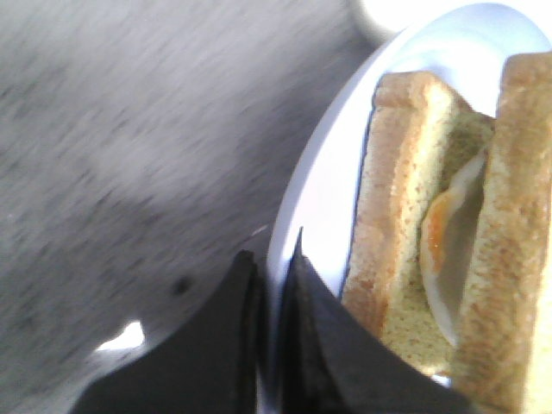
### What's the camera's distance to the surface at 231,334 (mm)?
77 millimetres from the camera.

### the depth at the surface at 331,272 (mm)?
About 150 millimetres from the camera.

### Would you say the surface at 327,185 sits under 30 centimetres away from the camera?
Yes.

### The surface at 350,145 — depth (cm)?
It's about 15.1 centimetres away.

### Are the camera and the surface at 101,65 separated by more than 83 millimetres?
Yes.

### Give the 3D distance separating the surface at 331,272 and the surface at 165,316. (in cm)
Estimated: 7.3 centimetres.

